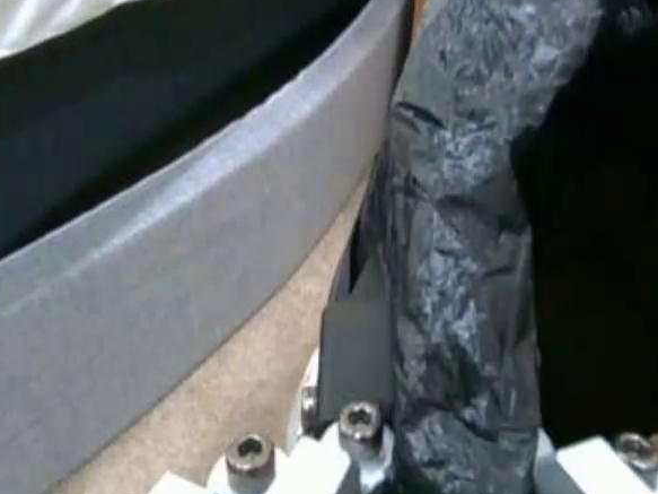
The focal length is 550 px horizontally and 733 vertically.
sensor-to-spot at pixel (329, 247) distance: 81 centimetres
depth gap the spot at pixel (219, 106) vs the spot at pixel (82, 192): 11 centimetres
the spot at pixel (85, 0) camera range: 44 centimetres
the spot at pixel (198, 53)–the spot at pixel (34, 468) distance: 34 centimetres
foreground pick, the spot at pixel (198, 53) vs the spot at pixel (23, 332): The spot at pixel (23, 332)
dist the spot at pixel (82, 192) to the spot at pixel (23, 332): 11 centimetres
